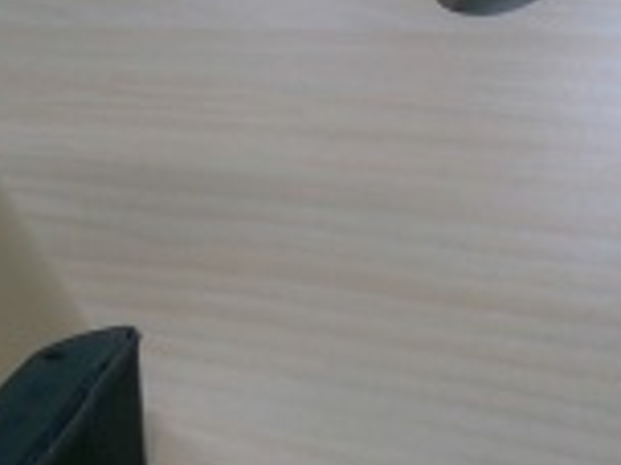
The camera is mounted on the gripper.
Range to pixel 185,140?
350 millimetres.
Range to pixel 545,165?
289 millimetres.
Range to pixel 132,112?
373 millimetres.
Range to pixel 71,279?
311 millimetres.
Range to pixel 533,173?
287 millimetres.
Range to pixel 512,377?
236 millimetres.
